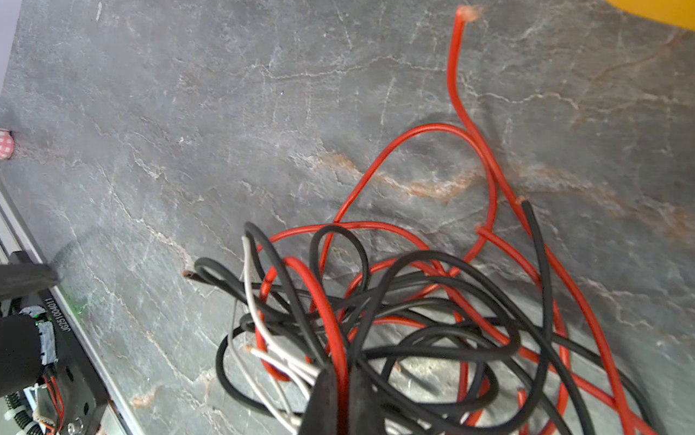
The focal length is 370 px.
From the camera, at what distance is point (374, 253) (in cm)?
18.4

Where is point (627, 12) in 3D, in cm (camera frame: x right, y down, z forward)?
(10.2, -7.0, 12.9)

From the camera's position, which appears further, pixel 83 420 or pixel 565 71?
pixel 83 420

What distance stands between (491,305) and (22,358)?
0.378 meters

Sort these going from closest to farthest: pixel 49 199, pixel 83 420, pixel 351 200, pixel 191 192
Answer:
pixel 351 200 < pixel 191 192 < pixel 83 420 < pixel 49 199

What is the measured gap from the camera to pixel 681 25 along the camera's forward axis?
0.370 ft

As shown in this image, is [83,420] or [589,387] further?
[83,420]

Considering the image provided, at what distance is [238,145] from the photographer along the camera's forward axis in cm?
22.6

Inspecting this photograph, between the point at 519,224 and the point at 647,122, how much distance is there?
0.178ft

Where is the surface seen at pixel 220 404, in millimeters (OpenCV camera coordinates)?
(-82, 111, 244)

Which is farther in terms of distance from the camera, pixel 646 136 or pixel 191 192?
pixel 191 192

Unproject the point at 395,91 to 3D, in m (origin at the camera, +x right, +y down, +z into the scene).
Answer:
(0.023, -0.058, 0.174)

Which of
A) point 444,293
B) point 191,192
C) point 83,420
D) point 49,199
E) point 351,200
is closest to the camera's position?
point 444,293

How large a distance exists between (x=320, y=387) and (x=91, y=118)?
338mm

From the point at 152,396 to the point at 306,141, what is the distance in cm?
21.9

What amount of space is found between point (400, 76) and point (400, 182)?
4.8 cm

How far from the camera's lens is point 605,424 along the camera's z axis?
0.468ft

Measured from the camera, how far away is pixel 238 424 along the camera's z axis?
23.7 cm

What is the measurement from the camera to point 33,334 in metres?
0.322

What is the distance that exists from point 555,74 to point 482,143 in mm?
36

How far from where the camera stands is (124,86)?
28.5 cm

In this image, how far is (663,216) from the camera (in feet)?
0.424

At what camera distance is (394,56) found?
0.566 feet
